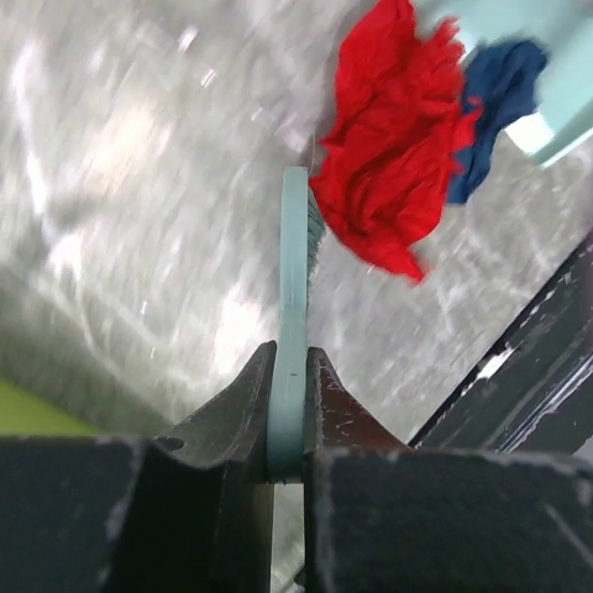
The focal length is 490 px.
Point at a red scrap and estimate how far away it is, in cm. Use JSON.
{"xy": [382, 184], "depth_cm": 23.7}
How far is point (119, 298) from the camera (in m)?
0.27
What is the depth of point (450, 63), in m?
0.23
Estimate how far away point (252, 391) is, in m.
0.10
